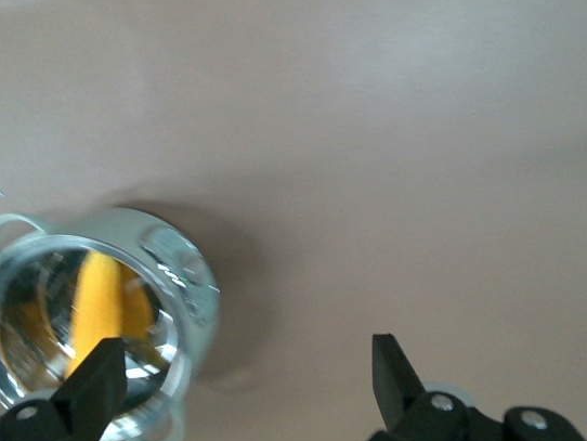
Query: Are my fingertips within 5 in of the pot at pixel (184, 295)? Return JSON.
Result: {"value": false}
